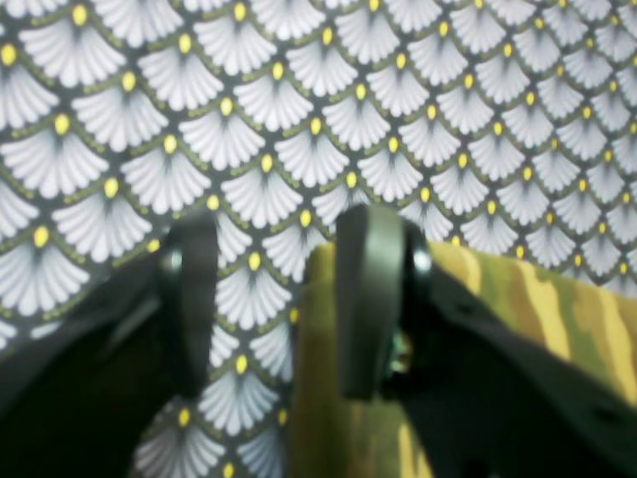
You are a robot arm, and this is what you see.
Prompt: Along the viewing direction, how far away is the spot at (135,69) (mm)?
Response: 172 mm.

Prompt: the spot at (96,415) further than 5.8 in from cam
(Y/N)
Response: N.

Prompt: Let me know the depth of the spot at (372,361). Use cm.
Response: 9.3 cm.

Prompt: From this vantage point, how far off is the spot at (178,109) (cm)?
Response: 17.7 cm.

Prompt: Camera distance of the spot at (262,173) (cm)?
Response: 18.8 cm.

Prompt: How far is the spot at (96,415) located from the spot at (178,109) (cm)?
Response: 13.1 cm.

